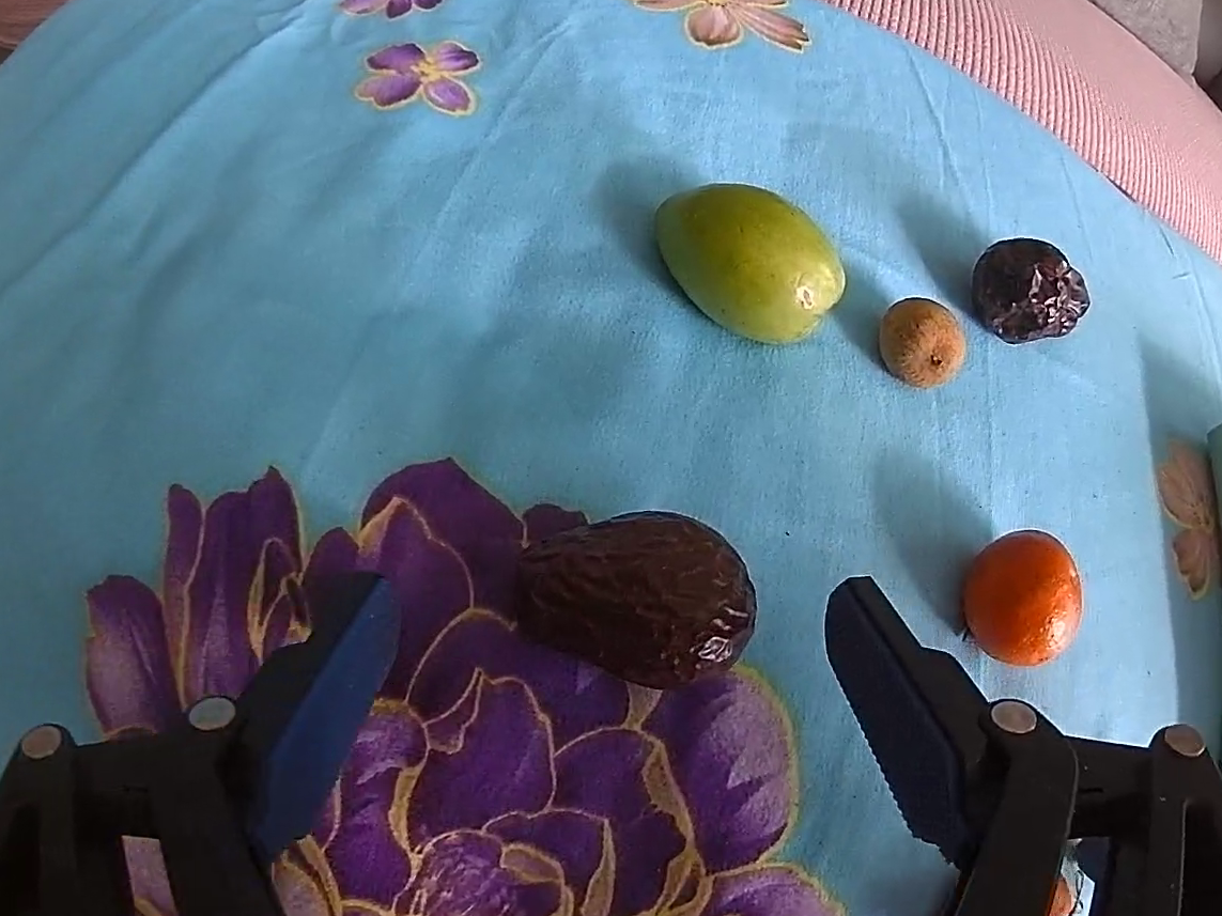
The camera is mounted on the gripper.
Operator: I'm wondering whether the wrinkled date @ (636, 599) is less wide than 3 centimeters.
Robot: No
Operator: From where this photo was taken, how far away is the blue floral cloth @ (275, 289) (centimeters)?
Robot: It's 14.4 centimeters away.
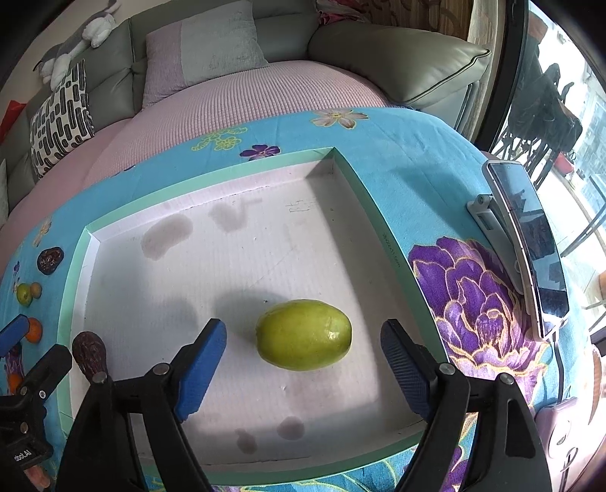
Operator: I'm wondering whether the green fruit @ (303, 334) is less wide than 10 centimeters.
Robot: Yes
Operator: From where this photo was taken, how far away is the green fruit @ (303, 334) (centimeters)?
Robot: It's 10.6 centimeters away.
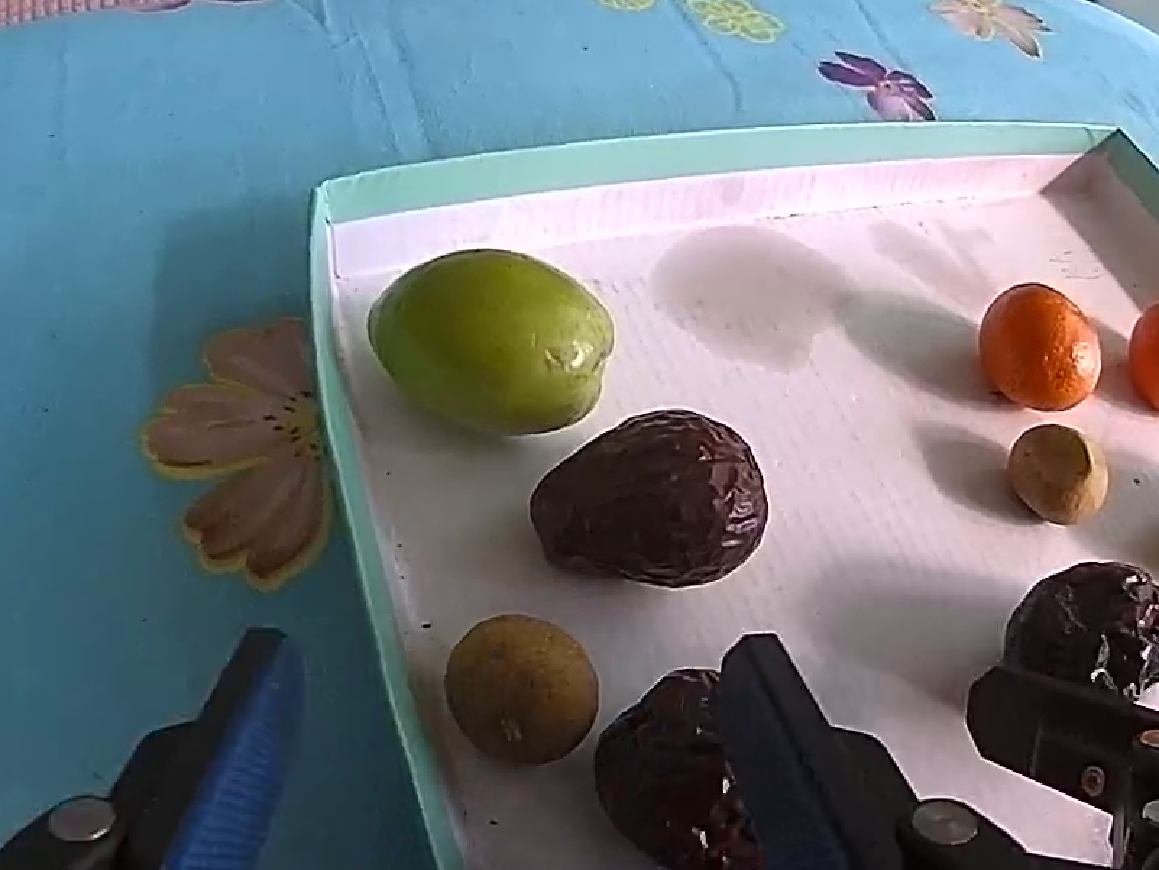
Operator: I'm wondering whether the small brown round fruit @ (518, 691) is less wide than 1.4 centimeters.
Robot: No
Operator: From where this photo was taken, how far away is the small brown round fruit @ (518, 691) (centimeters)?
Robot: It's 14.1 centimeters away.
